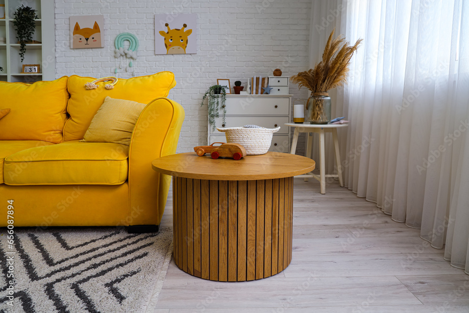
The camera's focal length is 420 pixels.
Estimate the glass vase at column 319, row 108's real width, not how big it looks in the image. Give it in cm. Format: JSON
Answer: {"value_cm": 17.4}
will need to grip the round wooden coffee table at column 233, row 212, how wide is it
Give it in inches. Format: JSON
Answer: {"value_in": 25.3}
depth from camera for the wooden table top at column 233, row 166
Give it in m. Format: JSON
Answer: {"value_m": 1.722}
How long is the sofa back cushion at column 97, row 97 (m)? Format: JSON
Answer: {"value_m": 0.724}
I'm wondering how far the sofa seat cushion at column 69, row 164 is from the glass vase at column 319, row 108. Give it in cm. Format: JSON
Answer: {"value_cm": 188.8}
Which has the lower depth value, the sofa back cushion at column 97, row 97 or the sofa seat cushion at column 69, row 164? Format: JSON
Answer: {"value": "sofa seat cushion"}
